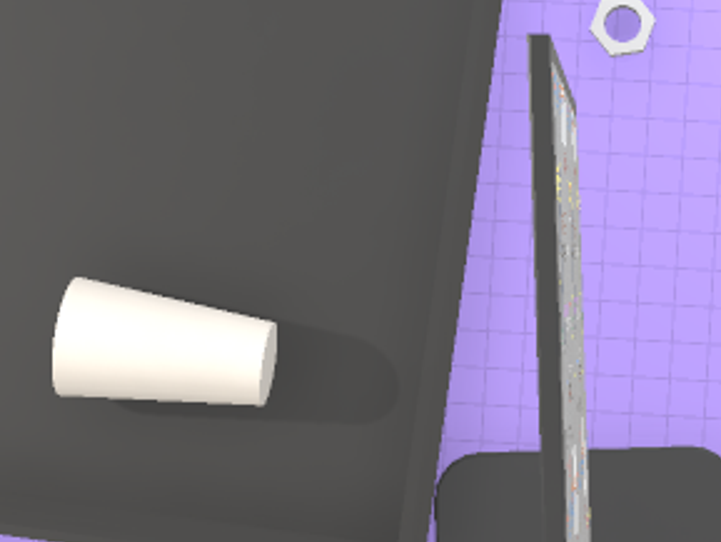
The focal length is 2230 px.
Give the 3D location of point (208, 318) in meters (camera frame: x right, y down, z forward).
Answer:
(-0.082, 0.026, 1.224)

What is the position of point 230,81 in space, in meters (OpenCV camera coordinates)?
(-0.073, -0.107, 1.270)

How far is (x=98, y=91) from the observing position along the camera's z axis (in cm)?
127.9

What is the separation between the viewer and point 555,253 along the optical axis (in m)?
0.77

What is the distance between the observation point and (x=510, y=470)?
1.25 m

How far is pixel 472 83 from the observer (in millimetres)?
1136

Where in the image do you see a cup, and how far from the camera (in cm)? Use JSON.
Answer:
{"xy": [158, 348], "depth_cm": 121.4}

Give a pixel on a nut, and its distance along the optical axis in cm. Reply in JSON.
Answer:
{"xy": [607, 11], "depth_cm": 123.0}

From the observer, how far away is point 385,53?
125.9 centimetres

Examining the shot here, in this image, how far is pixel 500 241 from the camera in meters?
1.25

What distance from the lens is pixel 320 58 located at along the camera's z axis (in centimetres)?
126.4

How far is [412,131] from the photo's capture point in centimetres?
125.8
